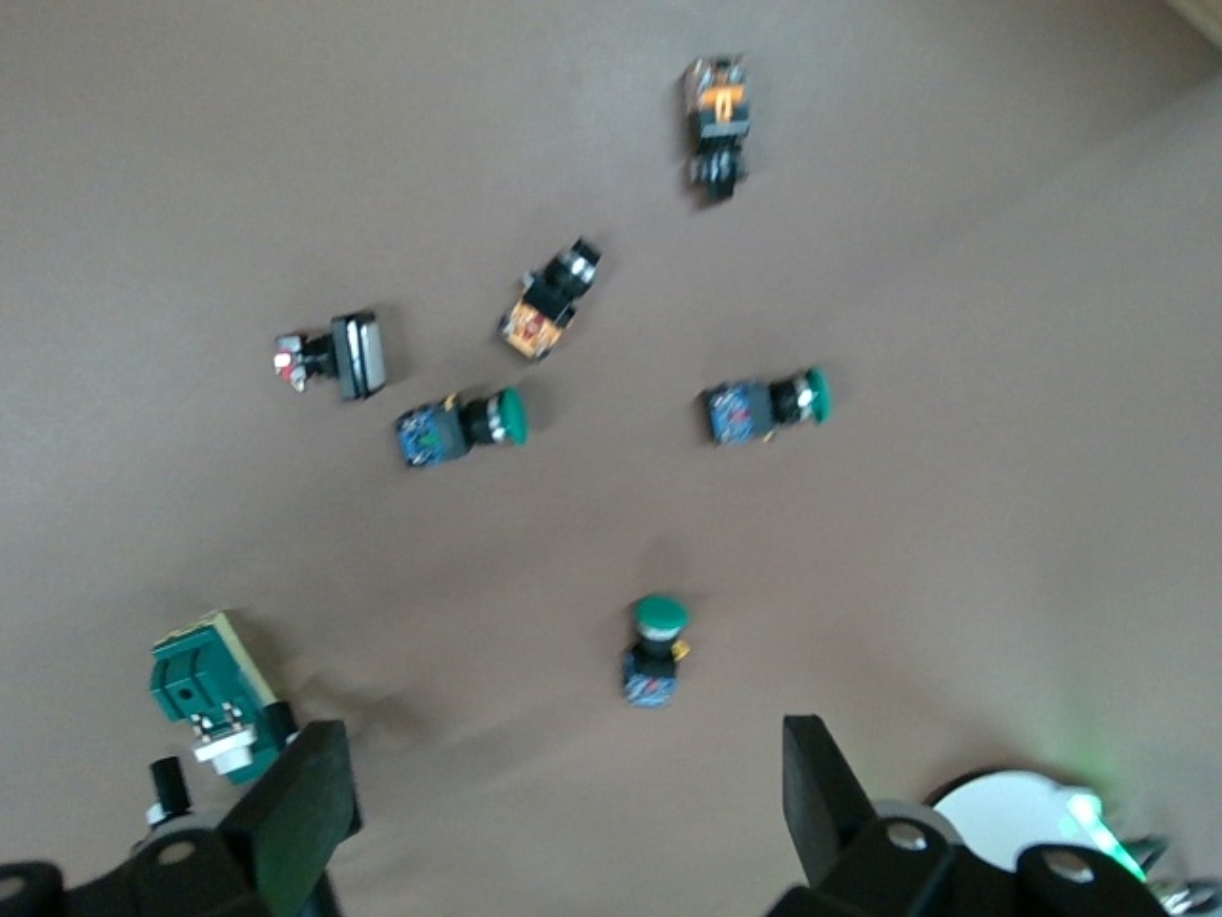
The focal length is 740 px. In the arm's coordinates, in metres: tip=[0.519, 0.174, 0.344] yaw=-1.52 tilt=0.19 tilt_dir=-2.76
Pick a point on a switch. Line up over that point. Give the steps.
Switch: at (201, 677)
Spot straight below the gripper: (561, 399)
Error right in the image ≈ -0.241 m
Error up in the image ≈ -0.168 m
Image right, in the arm's axes = (cos(yaw), sin(yaw)) = (cos(-1.52), sin(-1.52)) = (0.051, -0.999)
Image up, in the arm's axes = (-sin(yaw), cos(yaw)) = (0.999, 0.051)
Move = error right × image right + error up × image up = -0.241 × (0.051, -0.999) + (-0.168) × (0.999, 0.051) = (-0.180, 0.232) m
New position = tip + move = (0.519, 0.174) + (-0.180, 0.232) = (0.339, 0.406) m
Distance to move = √((-0.180)² + 0.232²) = 0.294 m
Lined up before the move (within 0.02 m)? 0.294 ≥ 0.02, so no
